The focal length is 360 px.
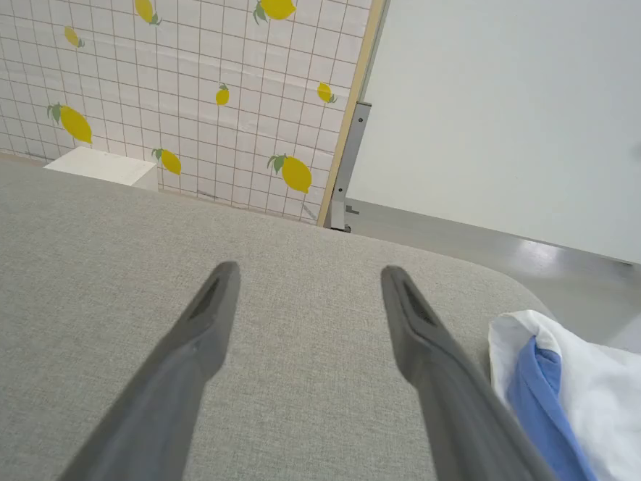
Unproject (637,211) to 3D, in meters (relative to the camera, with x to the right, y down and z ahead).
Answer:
(0.950, -0.086, 1.106)

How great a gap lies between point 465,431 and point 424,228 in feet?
4.233

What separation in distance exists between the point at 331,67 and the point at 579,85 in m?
0.637

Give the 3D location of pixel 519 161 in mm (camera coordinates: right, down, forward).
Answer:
(560, -223, 1038)

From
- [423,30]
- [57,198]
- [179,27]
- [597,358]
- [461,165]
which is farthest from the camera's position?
[461,165]

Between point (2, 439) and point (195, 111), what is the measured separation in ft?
2.633

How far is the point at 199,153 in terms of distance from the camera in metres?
0.916

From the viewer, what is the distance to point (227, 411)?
0.230m

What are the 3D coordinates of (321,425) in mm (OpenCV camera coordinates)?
(1, 126, 242)

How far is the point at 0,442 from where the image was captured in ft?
0.605

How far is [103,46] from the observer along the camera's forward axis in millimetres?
777

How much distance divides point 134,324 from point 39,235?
149 millimetres

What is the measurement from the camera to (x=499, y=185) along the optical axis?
3.551 ft

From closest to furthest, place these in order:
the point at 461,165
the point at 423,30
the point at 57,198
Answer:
the point at 57,198 → the point at 423,30 → the point at 461,165

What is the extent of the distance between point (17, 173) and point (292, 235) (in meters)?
0.344

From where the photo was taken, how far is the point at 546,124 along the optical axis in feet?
3.207

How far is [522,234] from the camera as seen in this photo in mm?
1176

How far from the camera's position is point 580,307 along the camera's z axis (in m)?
1.121

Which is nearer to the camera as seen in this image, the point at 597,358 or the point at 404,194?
the point at 597,358

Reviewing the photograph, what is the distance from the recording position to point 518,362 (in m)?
0.291

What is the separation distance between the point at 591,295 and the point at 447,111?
2.557ft

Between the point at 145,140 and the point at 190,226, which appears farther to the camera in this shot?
the point at 145,140
